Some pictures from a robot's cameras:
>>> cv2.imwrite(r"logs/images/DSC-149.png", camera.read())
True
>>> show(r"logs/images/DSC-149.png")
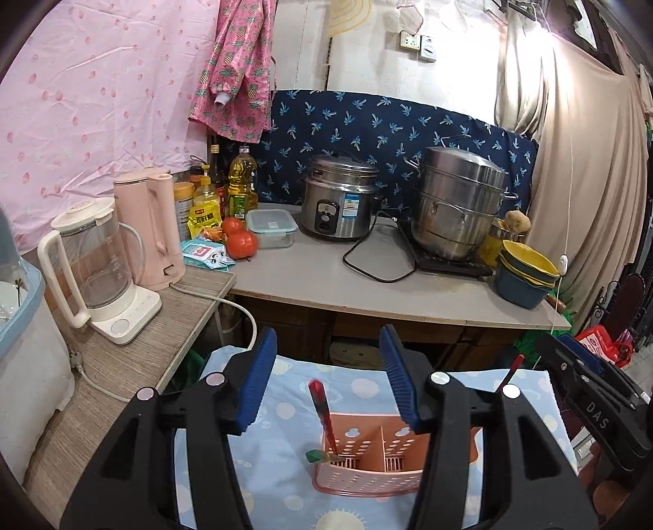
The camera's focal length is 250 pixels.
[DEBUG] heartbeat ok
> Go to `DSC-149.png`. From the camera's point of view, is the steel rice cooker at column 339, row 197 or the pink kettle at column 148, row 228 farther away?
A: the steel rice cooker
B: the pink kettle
A: the steel rice cooker
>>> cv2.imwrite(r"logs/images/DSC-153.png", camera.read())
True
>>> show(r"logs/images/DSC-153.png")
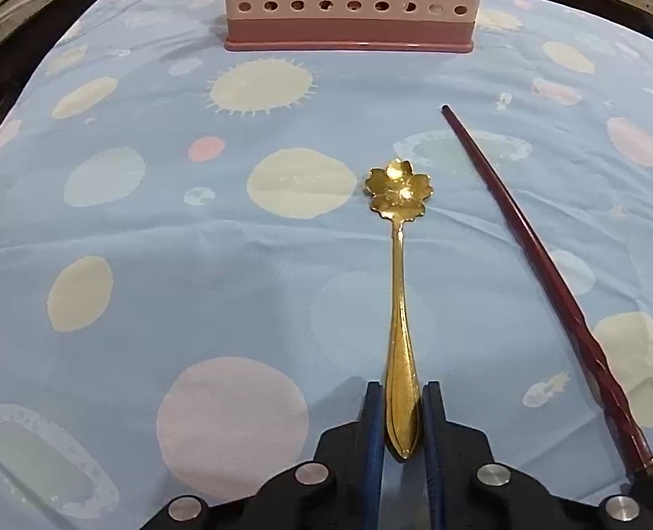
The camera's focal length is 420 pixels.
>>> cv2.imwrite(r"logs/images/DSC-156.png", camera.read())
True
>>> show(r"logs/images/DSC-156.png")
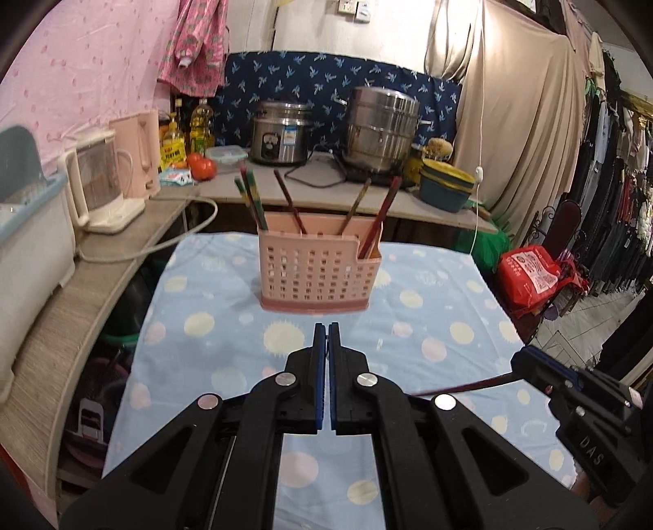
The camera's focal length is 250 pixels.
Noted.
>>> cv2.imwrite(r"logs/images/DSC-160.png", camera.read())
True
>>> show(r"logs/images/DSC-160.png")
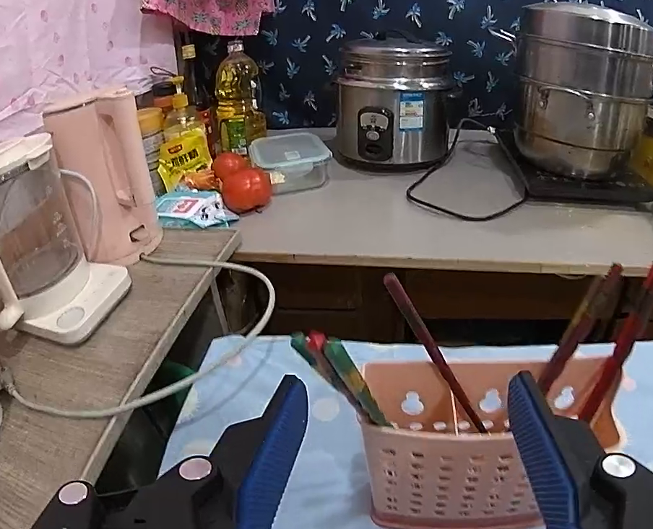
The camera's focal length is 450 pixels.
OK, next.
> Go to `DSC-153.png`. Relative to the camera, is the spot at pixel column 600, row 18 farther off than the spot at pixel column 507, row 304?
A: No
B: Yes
B: Yes
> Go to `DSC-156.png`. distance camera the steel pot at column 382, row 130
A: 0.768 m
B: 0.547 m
A: 0.768 m
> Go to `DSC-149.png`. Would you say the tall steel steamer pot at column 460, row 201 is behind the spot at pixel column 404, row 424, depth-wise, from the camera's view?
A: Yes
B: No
A: Yes
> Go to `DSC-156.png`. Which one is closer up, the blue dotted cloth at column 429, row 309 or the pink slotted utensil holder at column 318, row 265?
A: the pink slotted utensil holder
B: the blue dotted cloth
A: the pink slotted utensil holder
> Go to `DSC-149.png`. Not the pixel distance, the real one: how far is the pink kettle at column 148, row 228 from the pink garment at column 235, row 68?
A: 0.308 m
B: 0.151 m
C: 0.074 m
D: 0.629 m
D: 0.629 m
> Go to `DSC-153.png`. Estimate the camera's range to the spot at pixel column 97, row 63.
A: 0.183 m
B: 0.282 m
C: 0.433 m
B: 0.282 m
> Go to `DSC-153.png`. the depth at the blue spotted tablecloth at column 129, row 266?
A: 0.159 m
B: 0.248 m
A: 0.159 m
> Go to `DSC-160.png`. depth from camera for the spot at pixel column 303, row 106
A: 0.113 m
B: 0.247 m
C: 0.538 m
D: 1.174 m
D: 1.174 m
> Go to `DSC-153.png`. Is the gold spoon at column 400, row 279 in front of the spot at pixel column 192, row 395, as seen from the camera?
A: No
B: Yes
A: No
